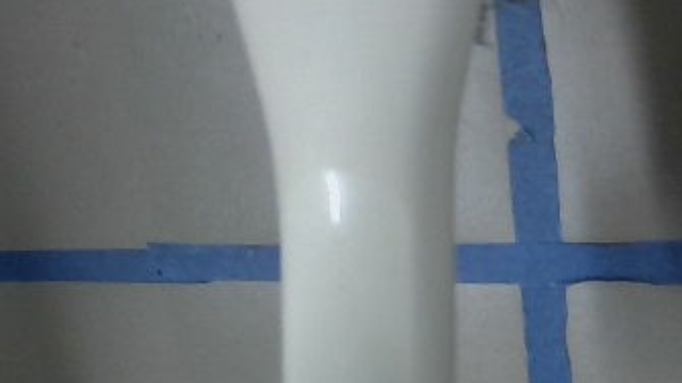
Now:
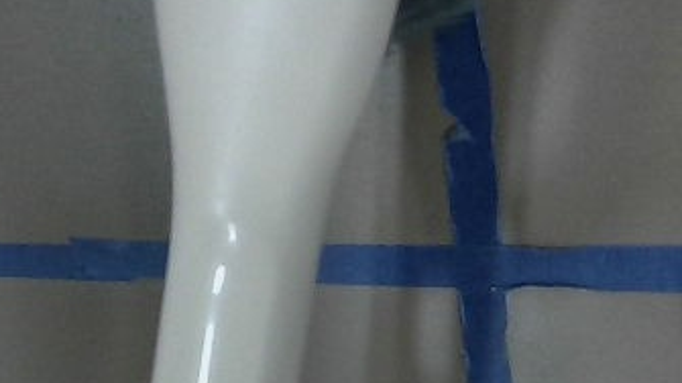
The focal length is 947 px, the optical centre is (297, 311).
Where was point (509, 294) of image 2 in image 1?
[570, 289]
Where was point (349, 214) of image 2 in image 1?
hidden
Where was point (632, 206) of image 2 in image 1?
out of view
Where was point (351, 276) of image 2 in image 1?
hidden
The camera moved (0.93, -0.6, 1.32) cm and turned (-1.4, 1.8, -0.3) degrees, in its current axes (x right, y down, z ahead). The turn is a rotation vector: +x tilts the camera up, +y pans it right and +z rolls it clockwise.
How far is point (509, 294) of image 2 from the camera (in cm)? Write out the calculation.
In image 1: (570, 289)
Lens distortion: small
With the camera's turn undone = (570, 289) rotated by (1.4, -1.8, 0.3) degrees = (538, 267)
Shift in x = 538 - 509 = 29 px
Pixels from centre = 538 - 297 = 241 px
Depth = (focal length * move right - pixels from centre * move ahead) / shift = (947 * 0.93 - 241 * 1.32) / 29 = (880.71 - 318.12) / 29 = 562.59 / 29 = 19.4 cm
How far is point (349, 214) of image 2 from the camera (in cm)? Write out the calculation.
In image 1: hidden, so can't triangulate
Estimated depth ≈ 19.9 cm
